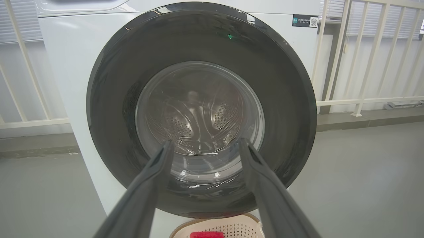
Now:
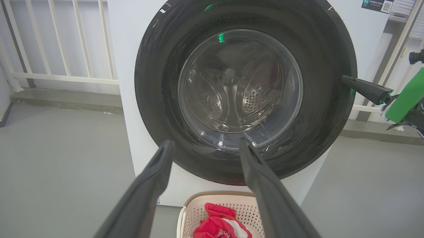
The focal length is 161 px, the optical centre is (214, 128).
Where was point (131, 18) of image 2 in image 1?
[75, 63]
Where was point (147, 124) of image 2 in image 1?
[111, 166]
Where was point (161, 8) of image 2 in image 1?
[104, 51]
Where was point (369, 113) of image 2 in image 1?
[329, 106]
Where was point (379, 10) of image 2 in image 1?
[308, 25]
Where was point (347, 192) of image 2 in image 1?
[325, 185]
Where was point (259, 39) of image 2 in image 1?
[208, 66]
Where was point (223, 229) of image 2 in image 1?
out of view
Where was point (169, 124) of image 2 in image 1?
[135, 161]
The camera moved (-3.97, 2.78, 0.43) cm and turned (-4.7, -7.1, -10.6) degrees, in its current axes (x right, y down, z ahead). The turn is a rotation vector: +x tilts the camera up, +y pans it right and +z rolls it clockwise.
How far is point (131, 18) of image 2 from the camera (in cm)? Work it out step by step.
In image 1: (75, 63)
Lens distortion: too large to triangulate
Estimated depth ≈ 35.0 cm
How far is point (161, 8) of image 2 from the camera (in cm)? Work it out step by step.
In image 1: (104, 51)
Lens distortion: too large to triangulate
Estimated depth ≈ 31.1 cm
